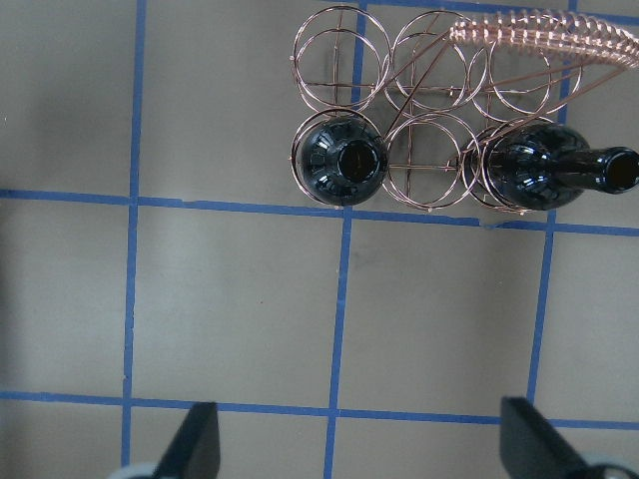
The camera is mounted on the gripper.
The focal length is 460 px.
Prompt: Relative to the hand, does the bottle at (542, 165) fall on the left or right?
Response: right

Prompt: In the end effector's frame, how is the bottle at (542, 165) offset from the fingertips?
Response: right 154 mm, up 97 mm and forward 198 mm

